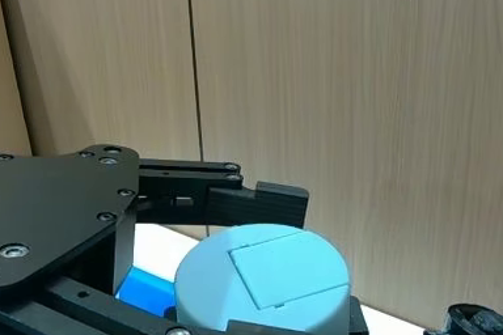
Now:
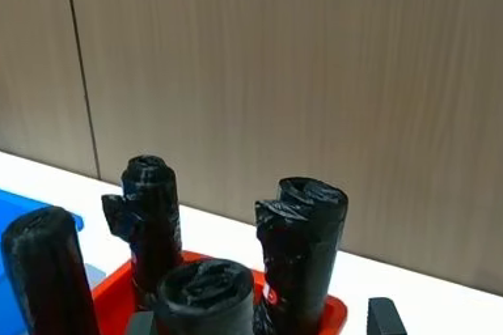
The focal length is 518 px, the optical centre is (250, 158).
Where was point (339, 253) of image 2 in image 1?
out of view
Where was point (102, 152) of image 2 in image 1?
hidden
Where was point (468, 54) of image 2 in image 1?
out of view
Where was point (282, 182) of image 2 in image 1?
[450, 308]
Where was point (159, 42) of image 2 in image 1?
[282, 119]
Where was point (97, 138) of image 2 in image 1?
hidden
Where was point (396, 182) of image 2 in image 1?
out of view
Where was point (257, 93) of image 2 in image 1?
[387, 178]
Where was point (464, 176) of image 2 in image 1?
out of view
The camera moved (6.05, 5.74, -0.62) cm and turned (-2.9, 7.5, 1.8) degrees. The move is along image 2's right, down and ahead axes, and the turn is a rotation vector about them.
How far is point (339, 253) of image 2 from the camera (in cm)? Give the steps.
Same point in image 1: out of view, so can't triangulate
Estimated depth ≈ 55.0 cm
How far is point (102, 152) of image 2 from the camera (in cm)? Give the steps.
Same point in image 1: hidden, so can't triangulate
Estimated depth ≈ 68.7 cm
